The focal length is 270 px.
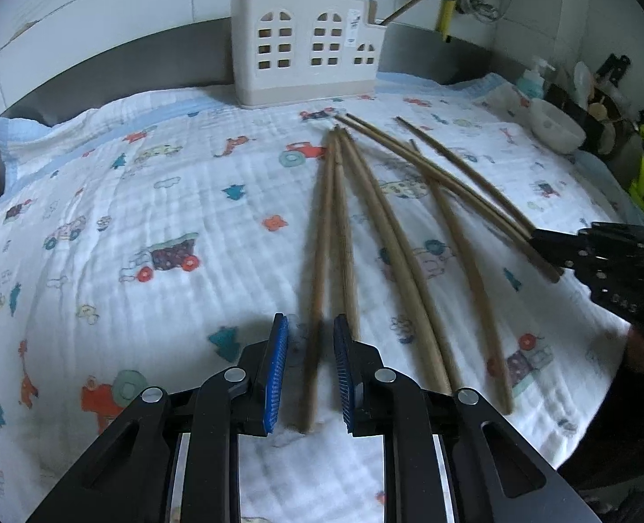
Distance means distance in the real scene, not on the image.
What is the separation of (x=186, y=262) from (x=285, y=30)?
25.1 cm

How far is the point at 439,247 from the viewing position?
163 millimetres

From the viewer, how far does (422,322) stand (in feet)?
0.427

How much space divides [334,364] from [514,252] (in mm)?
154

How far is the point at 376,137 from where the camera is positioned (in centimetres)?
22.0

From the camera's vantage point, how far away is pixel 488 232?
0.176m

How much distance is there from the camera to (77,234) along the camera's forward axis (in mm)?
147

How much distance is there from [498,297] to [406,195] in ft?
0.319

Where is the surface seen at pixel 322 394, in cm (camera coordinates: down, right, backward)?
(5.7, 0.1, -10.9)

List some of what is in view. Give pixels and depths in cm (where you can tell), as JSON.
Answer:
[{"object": "white utensil holder", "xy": [307, 47], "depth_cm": 23.4}, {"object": "white printed cloth", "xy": [131, 214], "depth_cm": 16.2}, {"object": "white bowl", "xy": [555, 121]}, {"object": "soap bottle", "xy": [533, 76]}]

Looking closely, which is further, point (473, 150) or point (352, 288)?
point (473, 150)

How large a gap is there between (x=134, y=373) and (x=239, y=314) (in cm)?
6.4

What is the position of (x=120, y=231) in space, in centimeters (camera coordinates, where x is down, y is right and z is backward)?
(-2.0, -13.9, -15.2)

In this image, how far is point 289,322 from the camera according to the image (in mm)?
129

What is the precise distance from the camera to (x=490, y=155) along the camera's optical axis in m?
0.256

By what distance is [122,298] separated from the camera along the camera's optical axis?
12.4cm

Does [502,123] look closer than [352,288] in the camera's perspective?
No

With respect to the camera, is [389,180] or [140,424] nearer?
[140,424]
